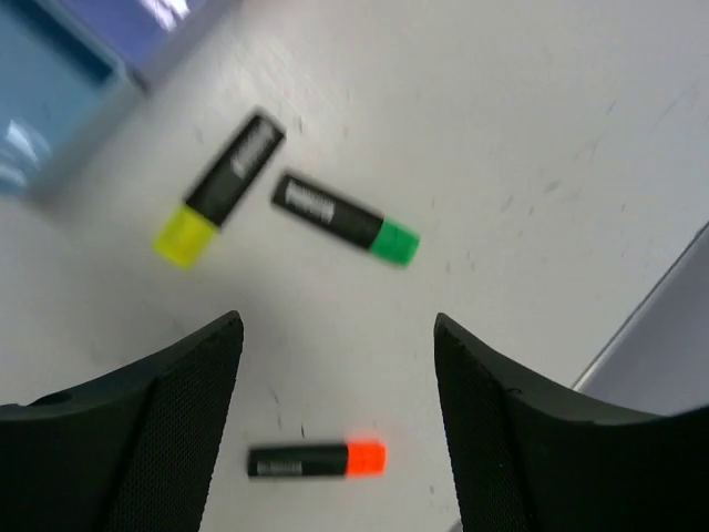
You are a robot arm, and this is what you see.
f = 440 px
How long is a straight line from the fingertips to the orange highlighter @ (348,459) in m? Just the number.
Answer: 0.224
How long is a straight line from the fingertips to the yellow-capped highlighter @ (205,211) in m? Just the number.
Answer: 0.145
